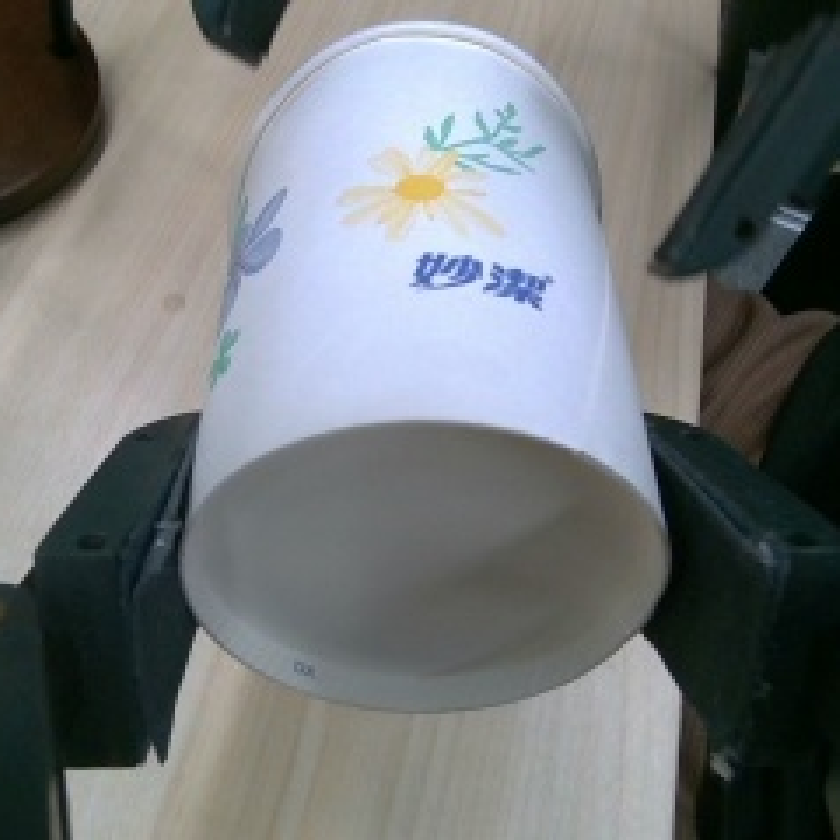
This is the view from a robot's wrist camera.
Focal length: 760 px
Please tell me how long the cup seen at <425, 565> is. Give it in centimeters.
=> 8.9 centimetres
